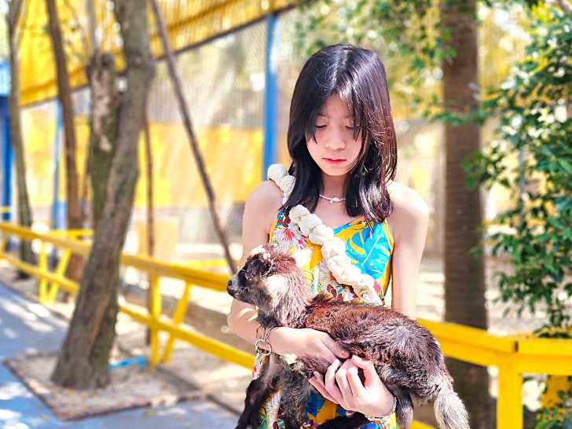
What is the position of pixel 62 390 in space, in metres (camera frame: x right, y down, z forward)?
(-1.63, 1.28, 4.75)

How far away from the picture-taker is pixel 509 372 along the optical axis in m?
2.59

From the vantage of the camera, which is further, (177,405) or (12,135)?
(12,135)

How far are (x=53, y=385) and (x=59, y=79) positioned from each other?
5031mm

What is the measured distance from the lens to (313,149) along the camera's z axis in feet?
5.10

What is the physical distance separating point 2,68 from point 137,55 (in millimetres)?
11340

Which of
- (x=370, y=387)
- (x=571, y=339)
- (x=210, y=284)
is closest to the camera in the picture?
(x=370, y=387)

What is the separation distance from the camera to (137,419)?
433 cm

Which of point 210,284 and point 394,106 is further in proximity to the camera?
point 394,106

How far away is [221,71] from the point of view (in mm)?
7282

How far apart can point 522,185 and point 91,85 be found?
13.0 feet

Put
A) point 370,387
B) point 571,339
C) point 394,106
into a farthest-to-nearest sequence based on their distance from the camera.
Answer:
point 394,106 → point 571,339 → point 370,387

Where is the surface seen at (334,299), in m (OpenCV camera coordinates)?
(0.11, 0.19, 1.51)

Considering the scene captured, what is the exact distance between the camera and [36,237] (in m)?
7.74

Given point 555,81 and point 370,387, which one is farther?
point 555,81

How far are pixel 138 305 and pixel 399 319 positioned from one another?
729cm

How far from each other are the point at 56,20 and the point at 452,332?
7.32 metres

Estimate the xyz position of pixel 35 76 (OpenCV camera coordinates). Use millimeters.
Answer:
(-5440, -2996, 13950)

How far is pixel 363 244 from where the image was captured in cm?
160

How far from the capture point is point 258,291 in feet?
4.70

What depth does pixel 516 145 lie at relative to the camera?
2859 millimetres

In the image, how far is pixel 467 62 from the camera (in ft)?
13.1

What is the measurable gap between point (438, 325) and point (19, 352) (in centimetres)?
437
